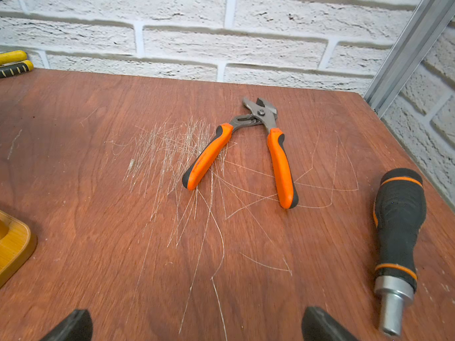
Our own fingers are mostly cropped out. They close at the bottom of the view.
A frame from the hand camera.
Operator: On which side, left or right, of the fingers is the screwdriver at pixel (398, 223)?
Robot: right
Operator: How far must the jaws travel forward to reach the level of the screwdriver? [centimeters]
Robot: 10.1 cm
